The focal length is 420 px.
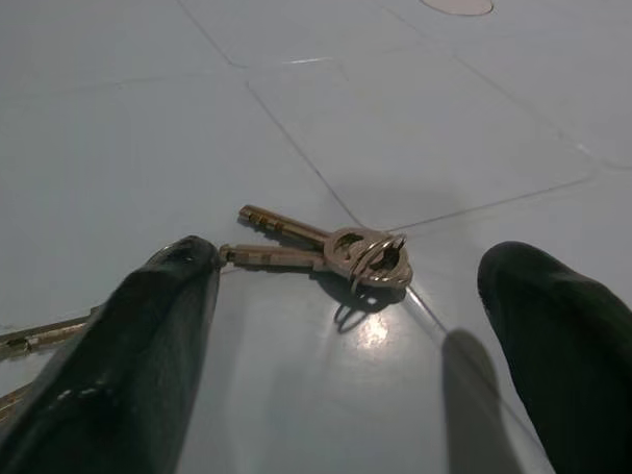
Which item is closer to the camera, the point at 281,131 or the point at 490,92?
the point at 281,131

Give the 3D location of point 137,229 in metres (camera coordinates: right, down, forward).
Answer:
(-0.055, -0.002, 0.131)

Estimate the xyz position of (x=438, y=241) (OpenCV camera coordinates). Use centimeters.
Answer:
(4.0, 0.1, 14.1)

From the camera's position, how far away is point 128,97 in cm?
18.0

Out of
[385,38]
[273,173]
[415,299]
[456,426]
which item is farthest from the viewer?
[385,38]

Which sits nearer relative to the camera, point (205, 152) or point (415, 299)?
point (415, 299)

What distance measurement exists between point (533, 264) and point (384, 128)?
0.11 m

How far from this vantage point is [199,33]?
0.732ft

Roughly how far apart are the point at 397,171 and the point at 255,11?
149mm

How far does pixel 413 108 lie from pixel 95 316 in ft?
0.55

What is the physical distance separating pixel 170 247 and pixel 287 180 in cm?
6.8

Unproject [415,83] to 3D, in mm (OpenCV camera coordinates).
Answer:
(49, -76, 210)

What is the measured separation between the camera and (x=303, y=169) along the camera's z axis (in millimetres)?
158

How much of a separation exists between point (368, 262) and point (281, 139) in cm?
7.6

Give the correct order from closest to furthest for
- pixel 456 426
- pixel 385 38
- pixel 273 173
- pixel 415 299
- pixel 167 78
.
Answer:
pixel 456 426
pixel 415 299
pixel 273 173
pixel 167 78
pixel 385 38

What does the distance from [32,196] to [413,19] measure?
232 mm

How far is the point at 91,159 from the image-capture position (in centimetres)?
15.1

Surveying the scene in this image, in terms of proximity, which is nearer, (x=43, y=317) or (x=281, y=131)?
(x=43, y=317)

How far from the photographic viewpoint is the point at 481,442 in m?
0.10

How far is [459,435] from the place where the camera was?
9.9 centimetres

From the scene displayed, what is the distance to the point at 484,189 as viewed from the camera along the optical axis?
0.16 metres

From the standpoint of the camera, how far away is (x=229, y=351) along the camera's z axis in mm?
107

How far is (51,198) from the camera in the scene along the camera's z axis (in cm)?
13.7
